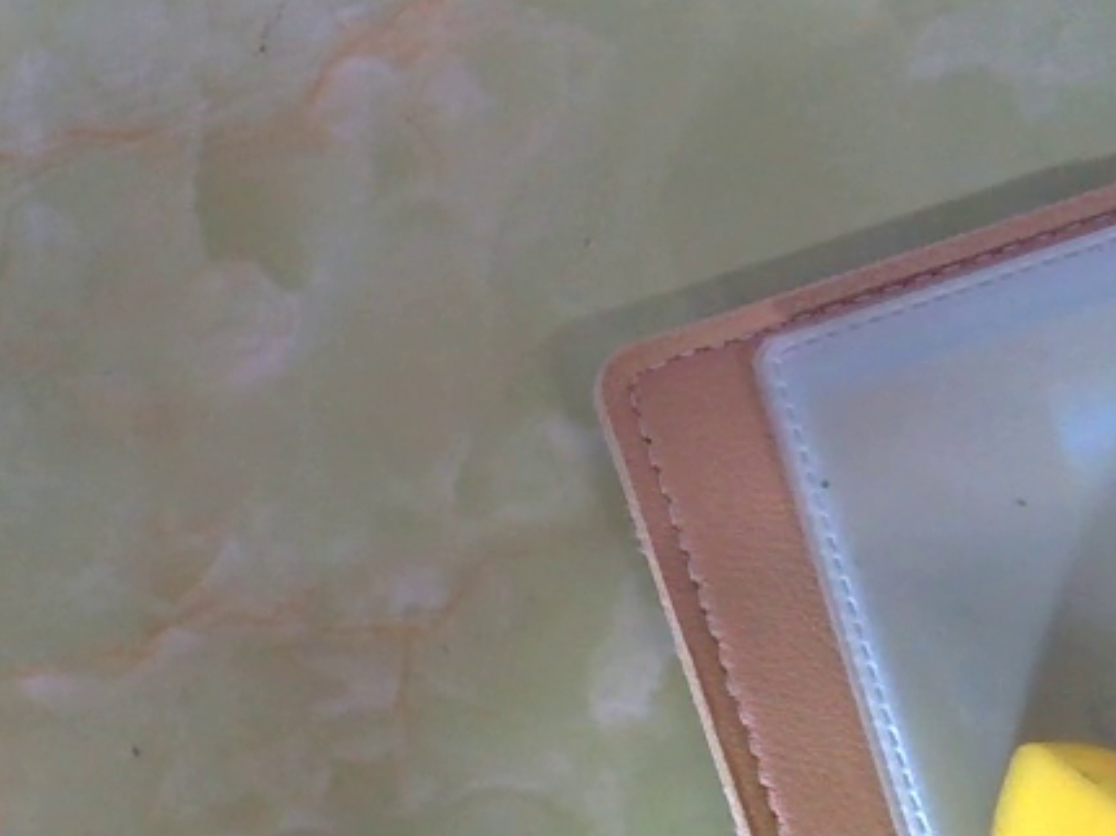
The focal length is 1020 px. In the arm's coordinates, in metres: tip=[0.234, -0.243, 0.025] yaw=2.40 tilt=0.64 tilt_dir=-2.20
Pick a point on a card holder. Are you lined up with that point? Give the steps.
Card holder: at (969, 491)
Going straight down, the gripper lands at: (496, 709)
Error right in the image: about 0.048 m
Error up in the image: about 0.024 m
Image right, in the arm's axes = (cos(yaw), sin(yaw)) = (cos(2.40), sin(2.40)) = (-0.737, 0.675)
Image up, in the arm's axes = (-sin(yaw), cos(yaw)) = (-0.675, -0.737)
Move = error right * image right + error up * image up = 0.048 * (-0.737, 0.675) + 0.024 * (-0.675, -0.737) = (-0.052, 0.015) m
Goal = tip + move = (0.234, -0.243) + (-0.052, 0.015) = (0.182, -0.228) m
Distance to move = sqrt((-0.052)^2 + 0.015^2) = 0.054 m
Lined up (within 0.02 m)? 0.054 >= 0.02, so no
